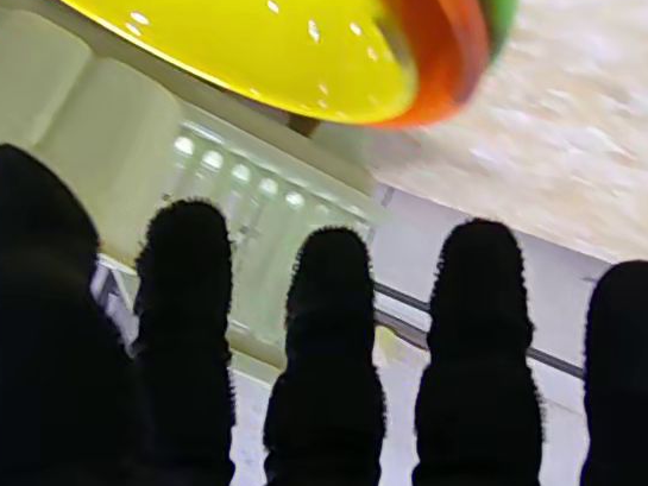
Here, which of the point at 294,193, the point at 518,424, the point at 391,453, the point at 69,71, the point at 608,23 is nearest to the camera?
the point at 518,424

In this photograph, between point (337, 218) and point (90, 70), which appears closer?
point (90, 70)

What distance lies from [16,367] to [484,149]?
14.68 inches

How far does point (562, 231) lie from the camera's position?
0.504 metres

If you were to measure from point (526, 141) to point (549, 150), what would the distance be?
1.4 cm

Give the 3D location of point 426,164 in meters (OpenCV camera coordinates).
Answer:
(0.080, -0.061, 0.504)

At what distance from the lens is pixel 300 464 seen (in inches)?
4.48

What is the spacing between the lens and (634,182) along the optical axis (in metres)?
0.343

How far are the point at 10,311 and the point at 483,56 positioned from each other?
0.108m

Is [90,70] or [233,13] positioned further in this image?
[90,70]

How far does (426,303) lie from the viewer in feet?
2.053

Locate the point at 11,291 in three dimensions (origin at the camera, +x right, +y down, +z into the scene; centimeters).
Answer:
(-3.2, 0.5, 6.8)

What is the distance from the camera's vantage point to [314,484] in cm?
10.9

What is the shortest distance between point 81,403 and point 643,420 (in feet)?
0.289

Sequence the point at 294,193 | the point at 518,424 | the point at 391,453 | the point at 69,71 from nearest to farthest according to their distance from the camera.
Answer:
the point at 518,424 → the point at 69,71 → the point at 294,193 → the point at 391,453

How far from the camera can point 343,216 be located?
0.454 m

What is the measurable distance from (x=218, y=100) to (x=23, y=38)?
11.7cm

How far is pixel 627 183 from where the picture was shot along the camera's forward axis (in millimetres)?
347

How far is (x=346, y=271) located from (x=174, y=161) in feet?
0.919

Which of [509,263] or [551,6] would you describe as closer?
[509,263]

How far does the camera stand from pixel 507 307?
0.117 m

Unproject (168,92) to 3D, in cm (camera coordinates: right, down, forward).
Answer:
(-8.6, -8.4, 36.7)

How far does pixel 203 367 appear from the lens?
0.362 ft
